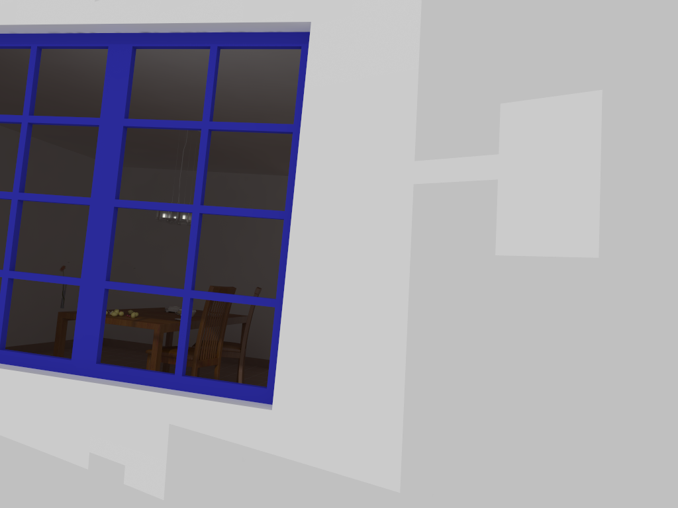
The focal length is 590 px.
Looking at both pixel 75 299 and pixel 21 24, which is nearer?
pixel 21 24

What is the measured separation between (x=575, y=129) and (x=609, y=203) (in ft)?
0.88

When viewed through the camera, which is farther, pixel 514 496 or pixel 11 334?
pixel 11 334

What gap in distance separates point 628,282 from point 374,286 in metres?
0.82

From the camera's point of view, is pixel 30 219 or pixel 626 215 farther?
pixel 30 219

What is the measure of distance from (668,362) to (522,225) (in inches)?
24.1

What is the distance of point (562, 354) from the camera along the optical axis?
6.23 ft

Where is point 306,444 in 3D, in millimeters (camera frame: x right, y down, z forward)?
(-113, 674, 2072)

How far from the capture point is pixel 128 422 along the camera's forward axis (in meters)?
2.23

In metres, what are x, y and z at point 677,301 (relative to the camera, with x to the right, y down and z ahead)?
(1.05, 0.15, 1.83)

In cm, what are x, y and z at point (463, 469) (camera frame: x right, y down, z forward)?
(41, 71, 194)

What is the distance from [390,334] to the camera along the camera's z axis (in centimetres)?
203

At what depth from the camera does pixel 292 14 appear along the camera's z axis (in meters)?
2.19

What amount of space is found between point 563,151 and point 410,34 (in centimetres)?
67

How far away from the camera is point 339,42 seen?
214 cm

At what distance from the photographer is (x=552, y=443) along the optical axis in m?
1.89

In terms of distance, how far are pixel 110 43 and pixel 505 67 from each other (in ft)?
5.29

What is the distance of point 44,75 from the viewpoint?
4.33 meters

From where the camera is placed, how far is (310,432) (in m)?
2.07

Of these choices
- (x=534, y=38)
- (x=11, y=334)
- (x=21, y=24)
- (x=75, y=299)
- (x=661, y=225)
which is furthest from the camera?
(x=75, y=299)

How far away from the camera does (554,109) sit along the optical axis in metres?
1.96

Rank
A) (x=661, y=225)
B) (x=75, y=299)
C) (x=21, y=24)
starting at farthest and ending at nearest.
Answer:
1. (x=75, y=299)
2. (x=21, y=24)
3. (x=661, y=225)

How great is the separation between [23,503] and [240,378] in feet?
10.2
